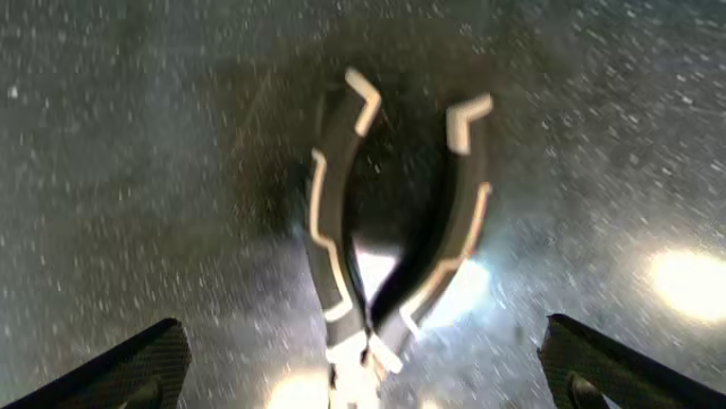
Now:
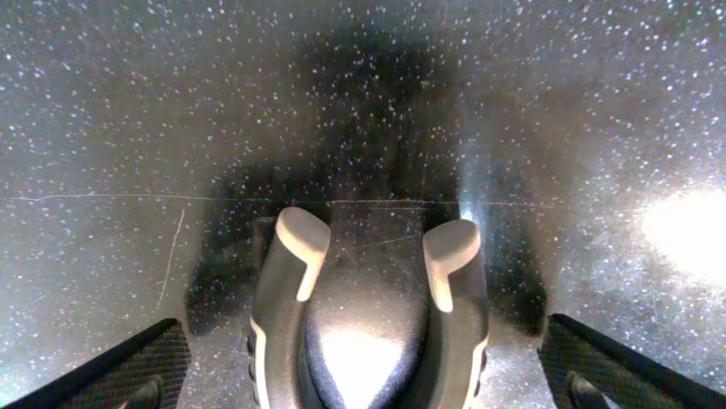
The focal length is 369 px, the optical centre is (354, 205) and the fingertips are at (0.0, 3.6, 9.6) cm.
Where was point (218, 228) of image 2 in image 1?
[293, 91]
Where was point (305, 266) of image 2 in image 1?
[364, 103]
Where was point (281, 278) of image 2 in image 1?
[344, 109]
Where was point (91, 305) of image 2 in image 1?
[179, 148]
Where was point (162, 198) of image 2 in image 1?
[256, 61]
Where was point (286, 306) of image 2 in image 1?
[346, 134]
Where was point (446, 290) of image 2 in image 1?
[466, 135]
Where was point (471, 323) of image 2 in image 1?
[480, 166]
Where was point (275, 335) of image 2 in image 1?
[334, 156]
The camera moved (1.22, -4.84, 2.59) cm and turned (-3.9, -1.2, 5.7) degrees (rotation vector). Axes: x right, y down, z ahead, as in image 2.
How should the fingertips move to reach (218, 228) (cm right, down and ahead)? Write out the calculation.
Same point in image 1: (293, 91)
Lens distortion: small
Corrected for the turn = (293, 91) rotated by (3.9, 1.2, -5.7) degrees = (287, 70)
Shift in y = 70 − 228 = -158 px
Pixels from centre = 70 − 205 = -135 px
Depth = (focal length × move down − pixels from centre × move ahead) / shift = (369 × (-4.84) − (-135) × 2.59) / (-158) = (-1785.96 − (-349.65)) / (-158) = -1436.31 / (-158) = 9.1 cm
Right of the camera = (x − centre x) × depth / focal length = (218 − 354) × 9.1 / 369 = -3.4 cm
Down from the camera = (y − centre y) × depth / focal length = (228 − 205) × 9.1 / 369 = 0.6 cm
From the fingertips = (right, down, depth) − fingertips = (-3.4, 0.6, 9.1) − (0.0, 3.6, 9.6) = (-3.4, -3.0, -0.5) cm
Between the fingers? no
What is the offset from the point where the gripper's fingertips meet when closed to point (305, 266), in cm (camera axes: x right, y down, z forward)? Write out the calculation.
Same point in image 1: (364, 103)
Lens distortion: small
Corrected for the turn = (364, 103) rotated by (3.9, 1.2, -5.7) degrees = (360, 74)
Shift in y = 74 − 266 = -192 px
Pixels from centre = 74 − 205 = -131 px
Depth = (focal length × move down − pixels from centre × move ahead) / shift = (369 × (-4.84) − (-131) × 2.59) / (-192) = (-1785.96 − (-339.29)) / (-192) = -1446.67 / (-192) = 7.5 cm
Right of the camera = (x − centre x) × depth / focal length = (305 − 354) × 7.5 / 369 = -1.0 cm
Down from the camera = (y − centre y) × depth / focal length = (266 − 205) × 7.5 / 369 = 1.2 cm
From the fingertips = (right, down, depth) − fingertips = (-1.0, 1.2, 7.5) − (0.0, 3.6, 9.6) = (-1.0, -2.4, -2.1) cm
Between the fingers? no
